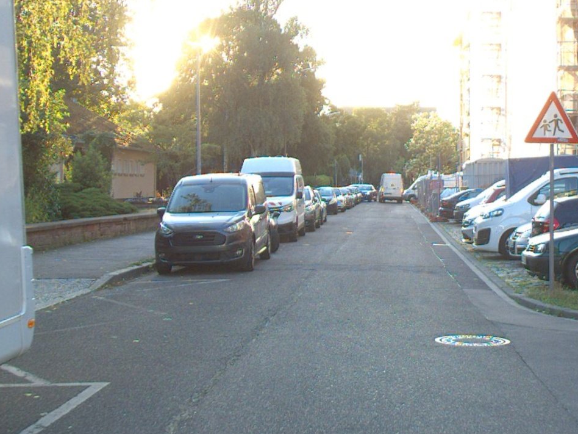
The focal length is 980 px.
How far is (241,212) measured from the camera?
20.1 metres

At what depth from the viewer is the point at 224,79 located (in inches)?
2443

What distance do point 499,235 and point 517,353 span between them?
41.5 ft

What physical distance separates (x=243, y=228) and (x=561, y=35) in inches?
1090

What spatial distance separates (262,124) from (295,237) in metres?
31.1

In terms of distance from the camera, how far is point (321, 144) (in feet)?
259

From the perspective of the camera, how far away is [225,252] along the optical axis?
1800 centimetres

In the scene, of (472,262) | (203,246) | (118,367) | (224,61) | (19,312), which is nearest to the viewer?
(19,312)

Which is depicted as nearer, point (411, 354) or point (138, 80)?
point (411, 354)

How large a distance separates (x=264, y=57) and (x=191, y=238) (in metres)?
42.9

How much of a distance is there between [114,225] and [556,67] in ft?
75.1

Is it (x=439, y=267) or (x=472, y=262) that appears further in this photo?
(x=472, y=262)

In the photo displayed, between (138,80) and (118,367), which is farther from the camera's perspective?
(138,80)

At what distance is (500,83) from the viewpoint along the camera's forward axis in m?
63.6

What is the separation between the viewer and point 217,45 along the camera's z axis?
62800mm

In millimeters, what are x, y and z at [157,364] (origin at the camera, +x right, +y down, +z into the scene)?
(-1147, 1242, 9007)

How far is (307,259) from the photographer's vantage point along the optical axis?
70.6 feet

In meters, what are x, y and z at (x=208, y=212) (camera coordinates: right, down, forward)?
(-1.54, -0.09, 19.35)

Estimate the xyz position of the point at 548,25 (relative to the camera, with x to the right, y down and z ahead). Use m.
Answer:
(11.91, -8.39, 44.17)

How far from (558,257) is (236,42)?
4639 centimetres

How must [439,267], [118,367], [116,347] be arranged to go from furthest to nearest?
[439,267] → [116,347] → [118,367]

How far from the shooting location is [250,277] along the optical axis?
17660 millimetres

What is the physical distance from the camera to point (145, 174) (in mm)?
61633
